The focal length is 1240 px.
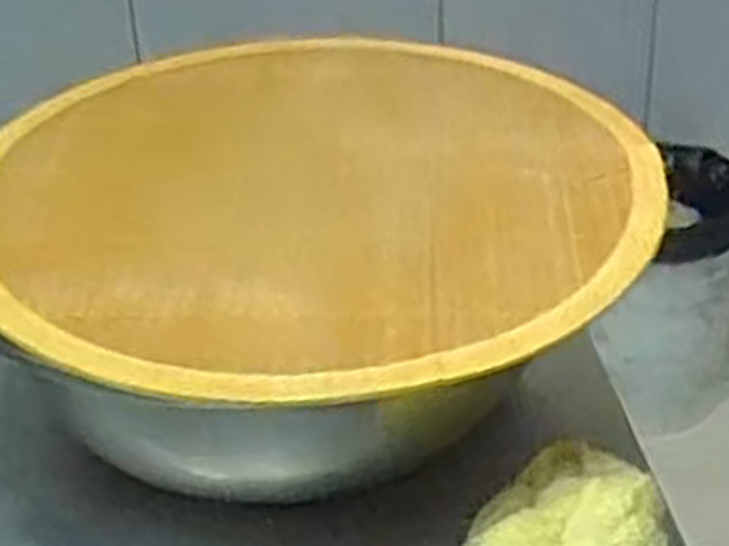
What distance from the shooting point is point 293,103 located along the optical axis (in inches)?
29.02

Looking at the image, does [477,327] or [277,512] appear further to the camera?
[277,512]

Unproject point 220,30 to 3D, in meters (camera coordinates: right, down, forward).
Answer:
(-0.220, -0.370, 1.904)

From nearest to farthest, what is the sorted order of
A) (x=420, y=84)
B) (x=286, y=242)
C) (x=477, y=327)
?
(x=477, y=327)
(x=286, y=242)
(x=420, y=84)

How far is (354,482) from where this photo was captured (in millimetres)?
621

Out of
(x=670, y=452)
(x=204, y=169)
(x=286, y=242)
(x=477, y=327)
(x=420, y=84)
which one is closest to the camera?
(x=477, y=327)

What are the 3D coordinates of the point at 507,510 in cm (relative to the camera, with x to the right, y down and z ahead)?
(6.7, 11.2, 58.4)

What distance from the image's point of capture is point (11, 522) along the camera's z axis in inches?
24.99

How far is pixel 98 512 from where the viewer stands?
2.053 feet

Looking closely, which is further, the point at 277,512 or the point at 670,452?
the point at 670,452

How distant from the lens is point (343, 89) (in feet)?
2.47

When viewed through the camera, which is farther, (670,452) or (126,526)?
(670,452)

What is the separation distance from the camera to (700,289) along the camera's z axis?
1803mm

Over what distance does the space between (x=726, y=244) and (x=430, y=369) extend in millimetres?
1416

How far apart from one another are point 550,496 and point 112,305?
223mm

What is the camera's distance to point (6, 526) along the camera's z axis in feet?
2.08

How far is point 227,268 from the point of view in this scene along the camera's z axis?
23.03 inches

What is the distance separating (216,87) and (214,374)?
282 mm

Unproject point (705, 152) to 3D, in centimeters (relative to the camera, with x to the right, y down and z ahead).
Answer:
(50.9, -18.1, 182.3)

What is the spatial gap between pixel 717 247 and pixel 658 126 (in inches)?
7.86

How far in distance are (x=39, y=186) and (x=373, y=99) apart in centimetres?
20.7

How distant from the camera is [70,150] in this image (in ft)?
2.26

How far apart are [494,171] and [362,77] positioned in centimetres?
14.5
